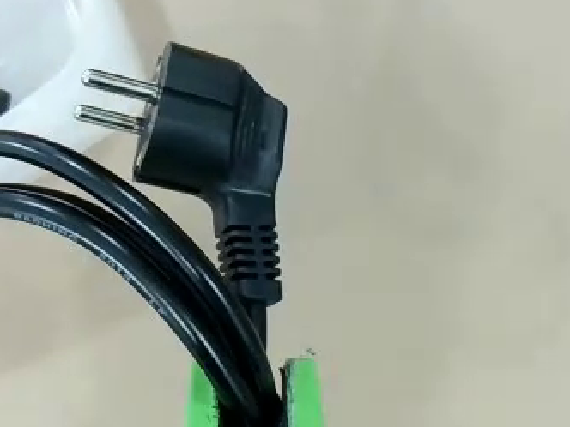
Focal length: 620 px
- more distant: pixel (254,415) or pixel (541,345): pixel (541,345)
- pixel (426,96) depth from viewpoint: 36.2 centimeters
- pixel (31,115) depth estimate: 28.4 centimeters
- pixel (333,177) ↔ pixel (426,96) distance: 7.4 centimeters
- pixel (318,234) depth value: 36.5 centimeters
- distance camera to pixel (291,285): 36.5 centimeters
